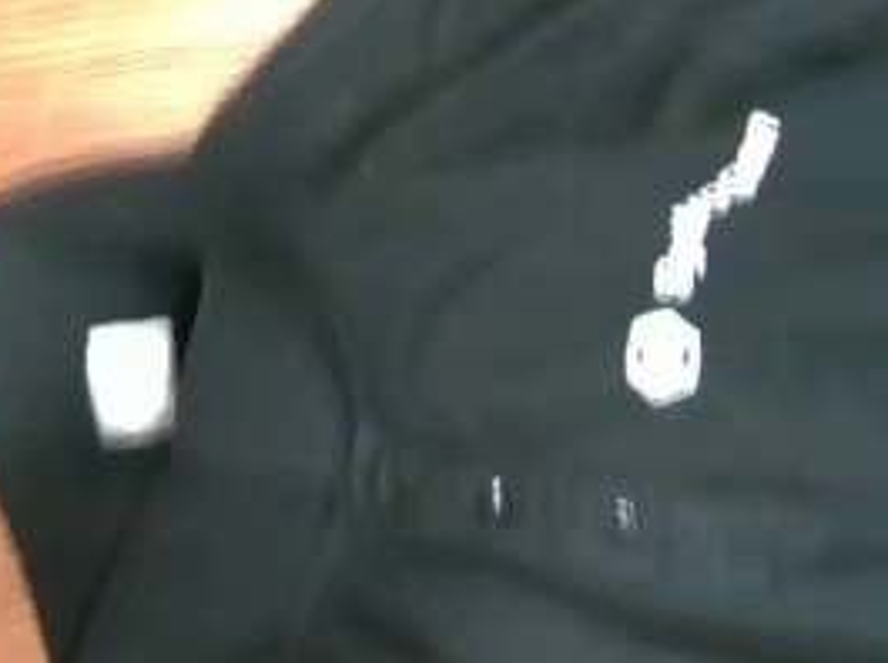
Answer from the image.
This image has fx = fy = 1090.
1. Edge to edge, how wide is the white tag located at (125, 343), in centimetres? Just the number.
2.7
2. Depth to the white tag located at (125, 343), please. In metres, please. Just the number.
0.353
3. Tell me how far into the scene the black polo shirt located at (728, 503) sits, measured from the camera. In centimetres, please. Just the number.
35.3
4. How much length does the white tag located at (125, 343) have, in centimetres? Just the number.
4.0
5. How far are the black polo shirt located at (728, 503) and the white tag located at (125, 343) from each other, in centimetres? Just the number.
20.3
